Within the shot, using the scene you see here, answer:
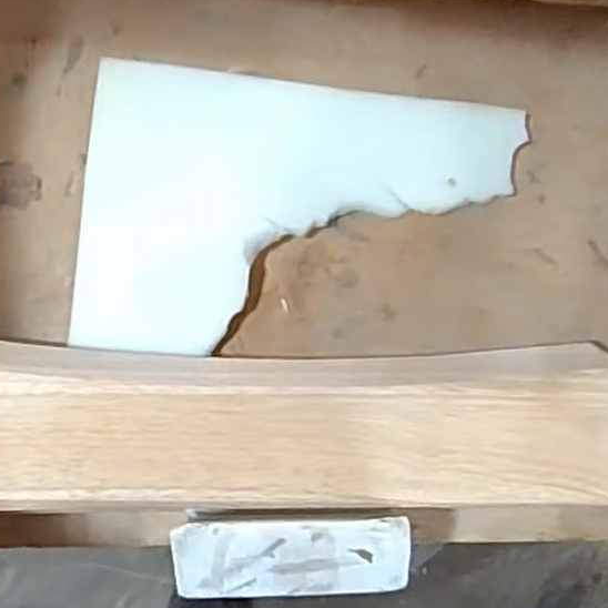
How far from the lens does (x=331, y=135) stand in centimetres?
46.8

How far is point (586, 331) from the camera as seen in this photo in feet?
1.65

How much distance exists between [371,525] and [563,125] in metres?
0.27

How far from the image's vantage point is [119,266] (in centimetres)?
46.2

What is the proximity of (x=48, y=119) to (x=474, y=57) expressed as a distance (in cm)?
25.9

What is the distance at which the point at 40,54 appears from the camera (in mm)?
476

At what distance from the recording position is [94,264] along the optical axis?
0.46 metres

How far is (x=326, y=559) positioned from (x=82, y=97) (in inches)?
11.50

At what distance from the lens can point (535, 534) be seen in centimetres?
51.2

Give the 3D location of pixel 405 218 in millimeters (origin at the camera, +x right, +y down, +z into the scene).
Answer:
(60, -51, 483)

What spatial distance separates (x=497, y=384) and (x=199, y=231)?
0.18 meters

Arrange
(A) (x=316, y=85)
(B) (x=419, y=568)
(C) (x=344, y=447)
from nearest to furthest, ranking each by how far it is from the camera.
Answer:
(C) (x=344, y=447) < (A) (x=316, y=85) < (B) (x=419, y=568)

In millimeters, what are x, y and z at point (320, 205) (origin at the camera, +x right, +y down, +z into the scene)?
(9, -56, 467)

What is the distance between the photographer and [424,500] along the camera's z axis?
17.01 inches

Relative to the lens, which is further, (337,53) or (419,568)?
(419,568)

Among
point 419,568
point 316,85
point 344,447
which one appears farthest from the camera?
point 419,568

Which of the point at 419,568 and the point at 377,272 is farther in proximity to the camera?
the point at 419,568

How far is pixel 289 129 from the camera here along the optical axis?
46.3 centimetres

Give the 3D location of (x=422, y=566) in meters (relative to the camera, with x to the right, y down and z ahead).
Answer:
(0.188, 0.418, 1.301)

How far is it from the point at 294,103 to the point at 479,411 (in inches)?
7.86

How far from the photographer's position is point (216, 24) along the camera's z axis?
1.594 ft

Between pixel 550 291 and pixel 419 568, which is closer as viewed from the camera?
pixel 550 291

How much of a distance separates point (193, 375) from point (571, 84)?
0.30 metres
